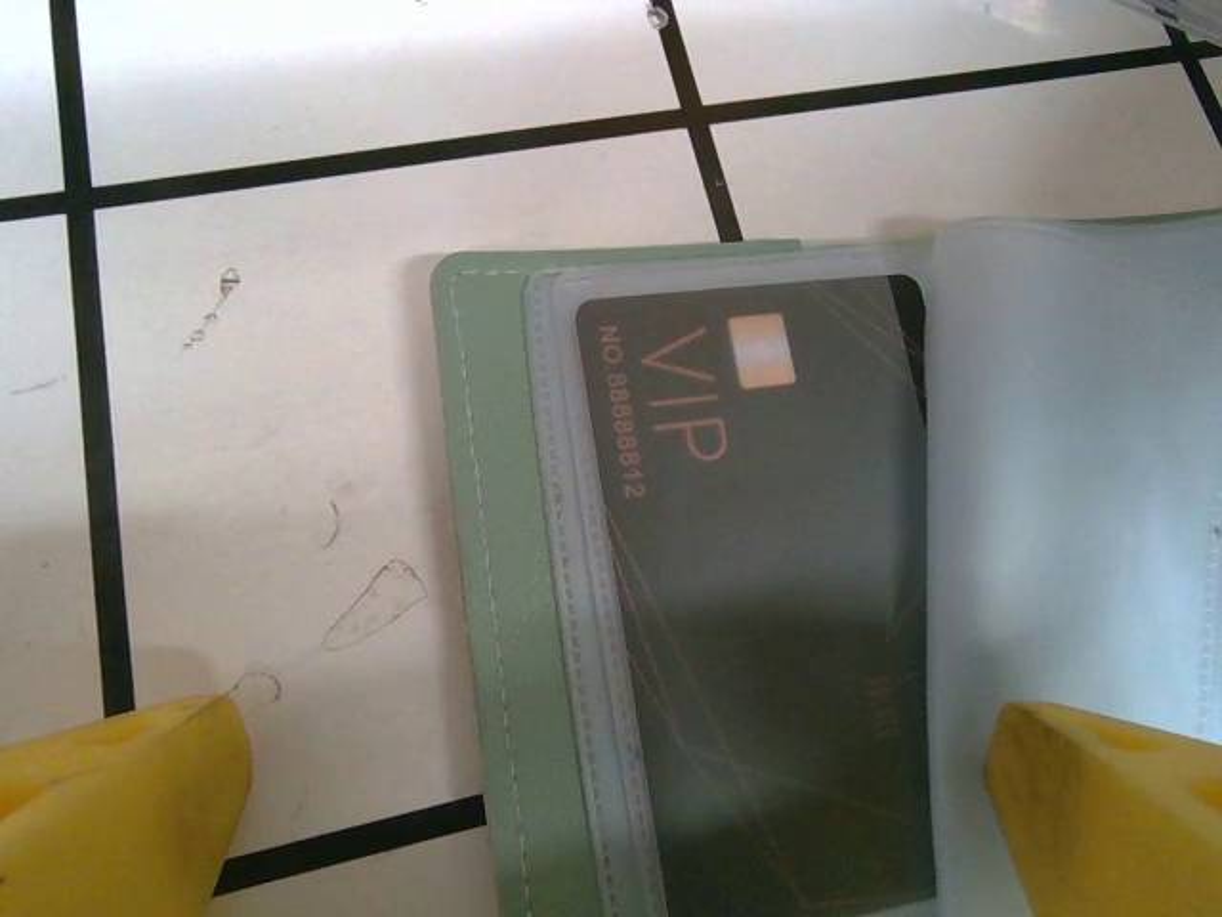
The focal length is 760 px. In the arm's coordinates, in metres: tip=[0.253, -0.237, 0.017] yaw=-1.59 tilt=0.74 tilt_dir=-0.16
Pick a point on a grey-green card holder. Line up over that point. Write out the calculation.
Grey-green card holder: at (487, 575)
Where the gripper would land: (615, 736)
Offset right in the image ≈ -0.017 m
Offset up in the image ≈ 0.020 m
Image right, in the arm's axes = (cos(yaw), sin(yaw)) = (cos(-1.59), sin(-1.59)) = (-0.019, -1.000)
Image up, in the arm's axes = (-sin(yaw), cos(yaw)) = (1.000, -0.019)
Move = offset right * image right + offset up * image up = -0.017 * (-0.019, -1.000) + 0.020 * (1.000, -0.019) = (0.020, 0.017) m
New position = tip + move = (0.253, -0.237) + (0.020, 0.017) = (0.273, -0.220) m
Length of the move = sqrt(0.020^2 + 0.017^2) = 0.026 m
Lined up before moving (within 0.02 m)? 0.026 >= 0.02, so no
